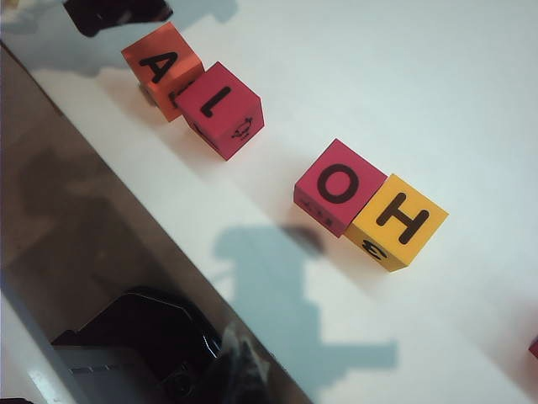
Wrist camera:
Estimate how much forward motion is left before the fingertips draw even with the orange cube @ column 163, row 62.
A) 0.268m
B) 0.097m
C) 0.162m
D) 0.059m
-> A)
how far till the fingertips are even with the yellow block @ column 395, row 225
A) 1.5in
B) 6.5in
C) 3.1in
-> B)
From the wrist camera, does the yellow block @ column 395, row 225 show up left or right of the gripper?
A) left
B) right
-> B)
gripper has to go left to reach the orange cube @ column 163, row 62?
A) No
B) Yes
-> B)
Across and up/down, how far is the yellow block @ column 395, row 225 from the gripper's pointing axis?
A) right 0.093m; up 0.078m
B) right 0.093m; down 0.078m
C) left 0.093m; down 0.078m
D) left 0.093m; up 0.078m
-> B)
